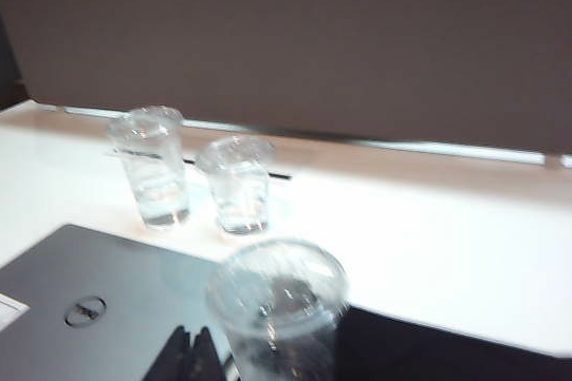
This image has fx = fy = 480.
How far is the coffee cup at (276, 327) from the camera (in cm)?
30.6
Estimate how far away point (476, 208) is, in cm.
57.6
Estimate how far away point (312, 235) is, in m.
0.573
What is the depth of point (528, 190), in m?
0.592
